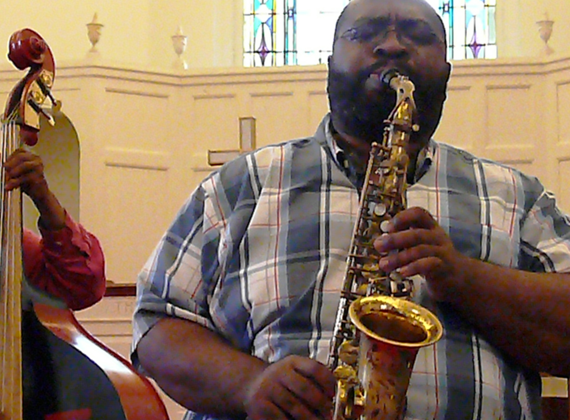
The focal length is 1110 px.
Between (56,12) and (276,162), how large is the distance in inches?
289

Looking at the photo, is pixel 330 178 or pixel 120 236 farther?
pixel 120 236

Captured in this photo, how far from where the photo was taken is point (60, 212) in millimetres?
2500

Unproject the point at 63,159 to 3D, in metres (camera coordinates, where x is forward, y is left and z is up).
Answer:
(8.04, 1.60, 0.36)

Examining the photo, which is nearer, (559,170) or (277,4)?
(559,170)

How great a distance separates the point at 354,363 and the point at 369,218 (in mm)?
196

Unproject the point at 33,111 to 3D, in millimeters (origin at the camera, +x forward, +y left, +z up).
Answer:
(2525, 572, 225)

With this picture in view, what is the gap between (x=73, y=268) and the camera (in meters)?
2.54

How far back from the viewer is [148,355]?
4.76ft

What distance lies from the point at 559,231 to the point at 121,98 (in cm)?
650

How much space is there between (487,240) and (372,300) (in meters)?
0.20

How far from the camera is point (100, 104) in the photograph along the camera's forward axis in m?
7.73

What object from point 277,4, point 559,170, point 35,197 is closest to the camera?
point 35,197

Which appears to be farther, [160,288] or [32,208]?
[32,208]

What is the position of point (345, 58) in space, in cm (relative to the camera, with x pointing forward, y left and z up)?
(151, -8, 20)

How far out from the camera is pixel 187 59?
8.72 metres

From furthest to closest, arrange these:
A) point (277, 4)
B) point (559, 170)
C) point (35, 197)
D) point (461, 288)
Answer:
point (277, 4) → point (559, 170) → point (35, 197) → point (461, 288)

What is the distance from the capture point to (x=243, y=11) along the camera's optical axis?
353 inches

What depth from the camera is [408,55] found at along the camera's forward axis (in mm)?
1481

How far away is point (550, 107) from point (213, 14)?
278 centimetres

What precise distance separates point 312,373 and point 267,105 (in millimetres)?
6646

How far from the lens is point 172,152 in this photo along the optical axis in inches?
312

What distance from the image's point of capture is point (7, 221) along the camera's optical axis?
2381 millimetres
